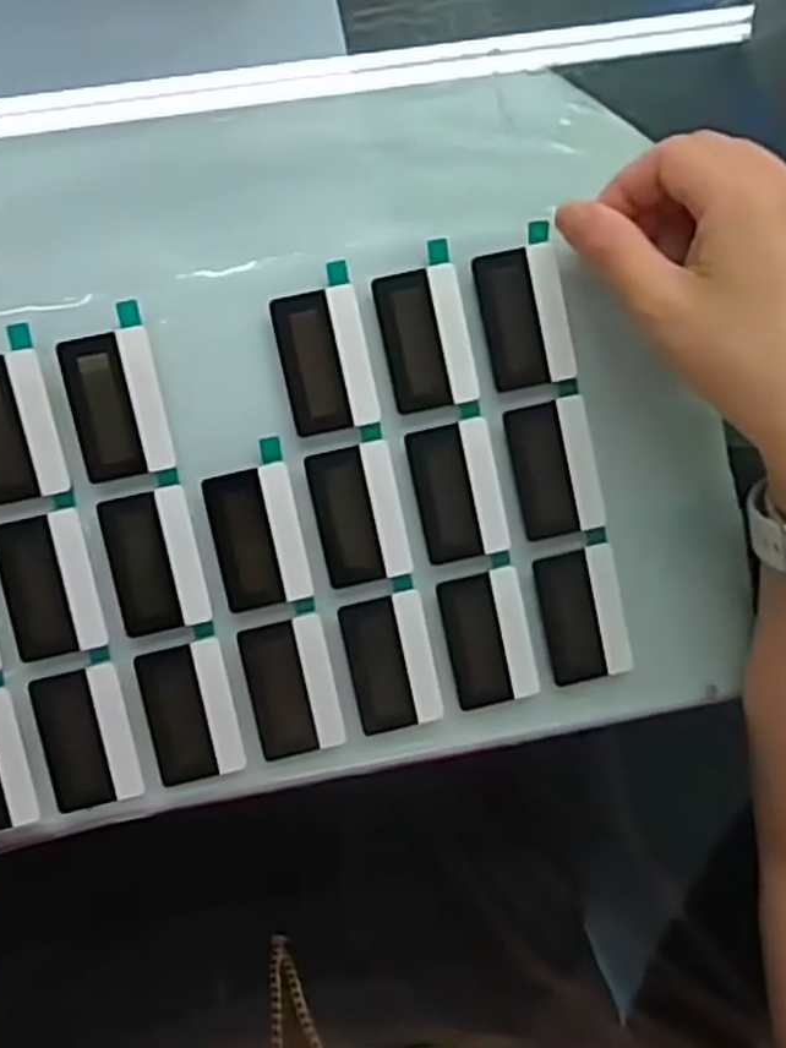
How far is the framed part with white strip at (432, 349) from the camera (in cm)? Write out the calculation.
Edge pixels: (411, 271), (440, 407)
Real size ≈ 5.4 cm
Size in pixels = √((440 - 411)² + (407 - 271)²) = 139 px
Focal length ≈ 900 px
Distance from the camera = focal length × real size / size in pixels = 900 × 5.4 / 139 = 35.0 cm
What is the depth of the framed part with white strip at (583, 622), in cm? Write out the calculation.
Edge pixels: (572, 552), (596, 678)
Real size ≈ 5.3 cm
Size in pixels = √((596 - 572)² + (678 - 552)²) = 128 px
Distance from the camera = focal length × real size / size in pixels = 900 × 5.3 / 128 = 37.3 cm
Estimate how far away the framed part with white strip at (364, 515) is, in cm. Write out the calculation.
Edge pixels: (344, 449), (373, 581)
Real size ≈ 5.3 cm
Size in pixels = √((373 - 344)² + (581 - 449)²) = 135 px
Distance from the camera = focal length × real size / size in pixels = 900 × 5.3 / 135 = 35.3 cm
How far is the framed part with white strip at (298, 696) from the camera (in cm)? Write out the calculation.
Edge pixels: (278, 624), (307, 752)
Real size ≈ 5.3 cm
Size in pixels = √((307 - 278)² + (752 - 624)²) = 131 px
Distance from the camera = focal length × real size / size in pixels = 900 × 5.3 / 131 = 36.4 cm
